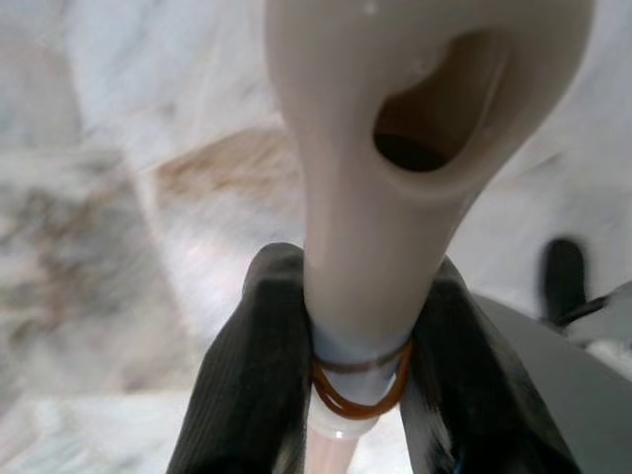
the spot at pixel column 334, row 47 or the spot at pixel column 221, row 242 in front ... The spot at pixel column 334, row 47
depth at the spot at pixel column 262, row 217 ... 63.8cm
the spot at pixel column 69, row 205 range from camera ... 66.3cm
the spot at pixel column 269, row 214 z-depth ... 63.6cm
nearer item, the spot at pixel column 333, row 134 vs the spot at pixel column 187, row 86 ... The spot at pixel column 333, row 134
